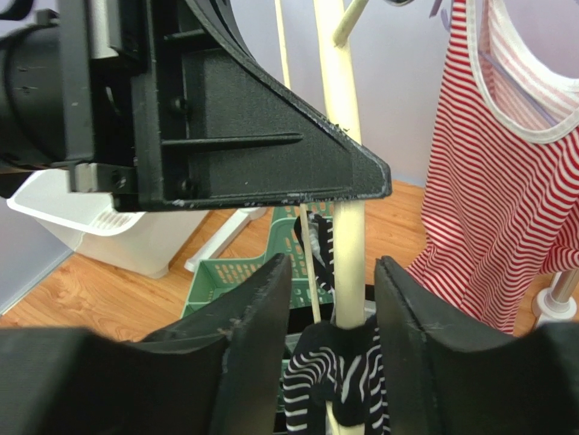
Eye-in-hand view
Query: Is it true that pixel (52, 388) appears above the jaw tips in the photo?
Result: No.
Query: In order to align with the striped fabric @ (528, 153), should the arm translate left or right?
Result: Right.
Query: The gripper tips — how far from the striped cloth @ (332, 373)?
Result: 4.4 centimetres.
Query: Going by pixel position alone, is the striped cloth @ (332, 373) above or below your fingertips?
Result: Below.
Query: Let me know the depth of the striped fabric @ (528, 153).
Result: 39.4 centimetres.
